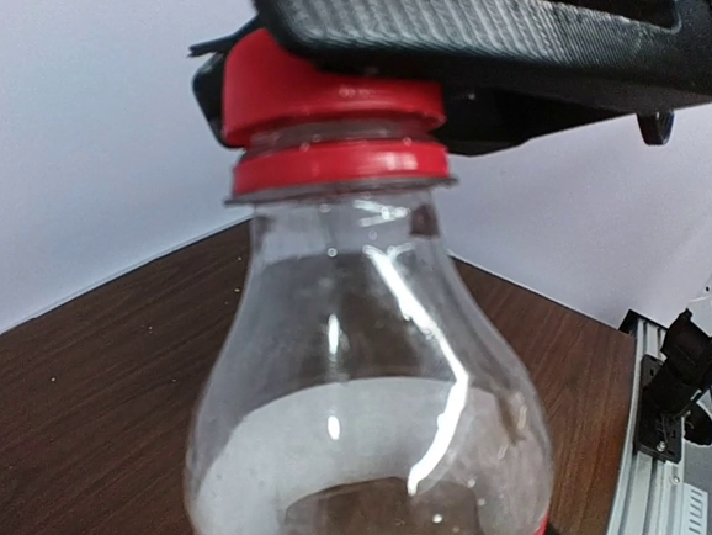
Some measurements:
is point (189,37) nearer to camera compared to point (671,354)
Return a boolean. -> False
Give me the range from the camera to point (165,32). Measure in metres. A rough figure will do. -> 0.50 meters
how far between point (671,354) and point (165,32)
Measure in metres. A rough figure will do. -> 0.80 meters
